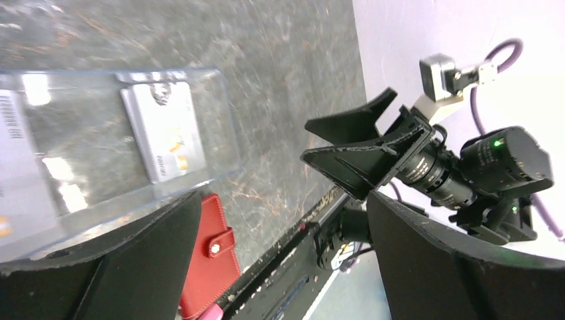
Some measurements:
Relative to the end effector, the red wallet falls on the left.
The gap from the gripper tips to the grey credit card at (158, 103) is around 170 millimetres.
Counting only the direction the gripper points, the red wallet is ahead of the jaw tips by 19 millimetres.
